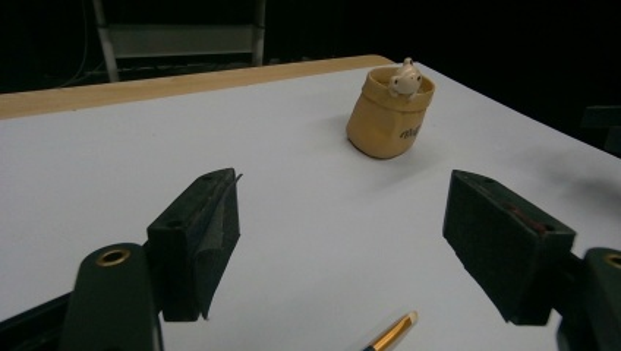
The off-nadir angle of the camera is 51°.
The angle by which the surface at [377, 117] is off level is 85°.
